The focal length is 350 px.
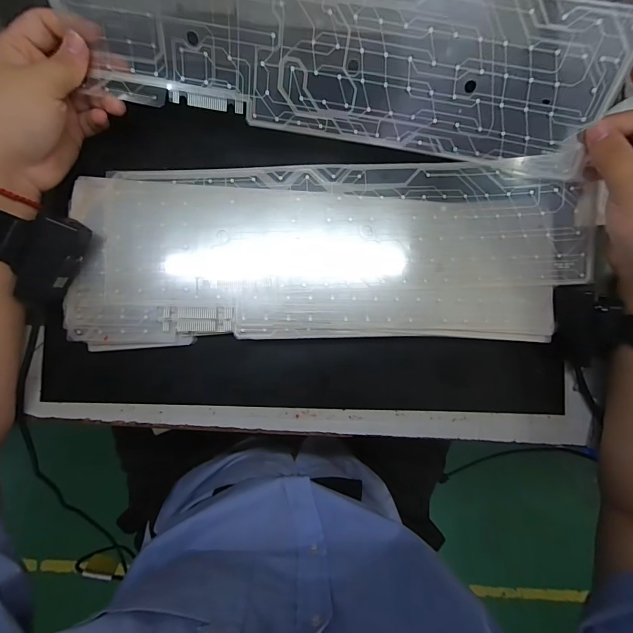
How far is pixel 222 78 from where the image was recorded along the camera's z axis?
27.8cm

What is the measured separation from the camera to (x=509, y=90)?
0.272 meters

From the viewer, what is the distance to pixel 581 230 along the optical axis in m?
0.304

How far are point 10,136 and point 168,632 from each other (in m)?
0.341

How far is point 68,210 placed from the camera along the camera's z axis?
11.62 inches

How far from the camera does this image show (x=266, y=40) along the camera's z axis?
263 millimetres

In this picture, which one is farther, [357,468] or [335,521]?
[357,468]

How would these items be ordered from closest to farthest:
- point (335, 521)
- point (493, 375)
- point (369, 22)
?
point (369, 22) < point (493, 375) < point (335, 521)

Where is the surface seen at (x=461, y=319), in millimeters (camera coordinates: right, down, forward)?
(127, 2, 307)

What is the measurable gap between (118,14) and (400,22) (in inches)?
8.14

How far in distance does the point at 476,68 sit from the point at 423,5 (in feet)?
0.196

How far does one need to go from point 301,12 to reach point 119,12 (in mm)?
133

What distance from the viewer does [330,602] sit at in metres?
0.278

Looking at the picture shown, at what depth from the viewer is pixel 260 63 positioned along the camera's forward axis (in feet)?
0.892

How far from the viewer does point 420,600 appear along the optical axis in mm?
260

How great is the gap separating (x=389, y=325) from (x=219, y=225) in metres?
0.169

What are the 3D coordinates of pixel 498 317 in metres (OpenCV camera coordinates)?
(0.161, 0.001, 0.309)

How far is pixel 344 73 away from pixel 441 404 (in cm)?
29.4

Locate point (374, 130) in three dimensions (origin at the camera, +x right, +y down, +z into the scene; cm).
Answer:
(5.0, -15.9, 29.6)

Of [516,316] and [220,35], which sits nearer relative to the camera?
[220,35]

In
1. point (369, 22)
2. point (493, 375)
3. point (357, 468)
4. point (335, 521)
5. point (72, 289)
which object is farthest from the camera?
point (357, 468)

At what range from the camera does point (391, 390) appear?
0.323 meters

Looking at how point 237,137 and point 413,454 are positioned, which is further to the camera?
point 413,454
